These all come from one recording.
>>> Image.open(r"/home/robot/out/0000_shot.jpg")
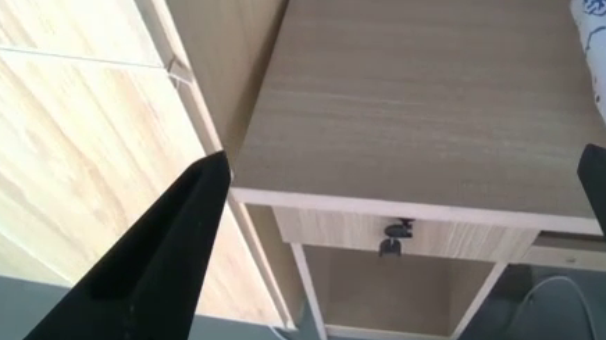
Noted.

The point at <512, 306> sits 105 cm from the camera.
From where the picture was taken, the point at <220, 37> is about 47 cm away.
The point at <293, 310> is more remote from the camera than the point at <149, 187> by 43 cm.
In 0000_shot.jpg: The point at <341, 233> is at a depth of 53 cm.
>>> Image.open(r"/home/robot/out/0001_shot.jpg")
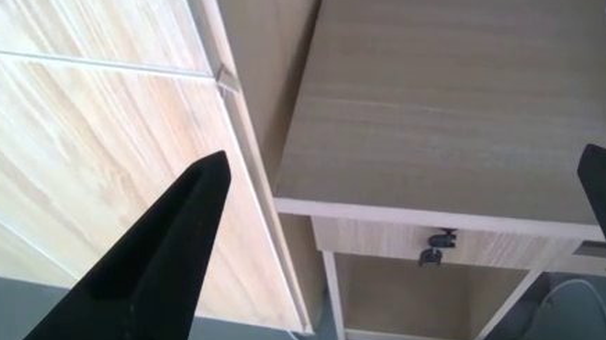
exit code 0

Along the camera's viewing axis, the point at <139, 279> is 9 cm out.
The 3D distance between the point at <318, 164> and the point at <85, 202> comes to 35 cm.
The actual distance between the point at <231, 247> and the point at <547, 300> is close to 81 cm.
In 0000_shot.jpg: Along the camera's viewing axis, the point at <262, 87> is 53 cm out.
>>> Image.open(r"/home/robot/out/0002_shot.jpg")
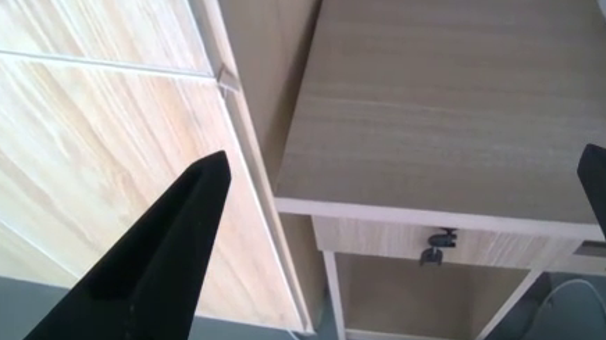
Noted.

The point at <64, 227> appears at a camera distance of 74 cm.
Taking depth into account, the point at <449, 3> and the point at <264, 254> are 43 cm apart.
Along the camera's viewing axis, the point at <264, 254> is 67 cm out.
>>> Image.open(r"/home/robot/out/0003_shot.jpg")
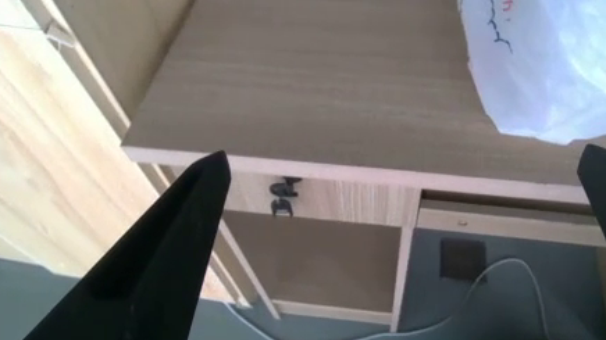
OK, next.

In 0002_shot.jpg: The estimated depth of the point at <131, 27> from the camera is 36 cm.
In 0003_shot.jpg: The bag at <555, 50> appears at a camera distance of 38 cm.
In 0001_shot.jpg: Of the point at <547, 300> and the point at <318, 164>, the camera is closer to the point at <318, 164>.
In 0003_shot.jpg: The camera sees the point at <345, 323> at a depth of 108 cm.
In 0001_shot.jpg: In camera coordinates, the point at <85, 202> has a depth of 64 cm.
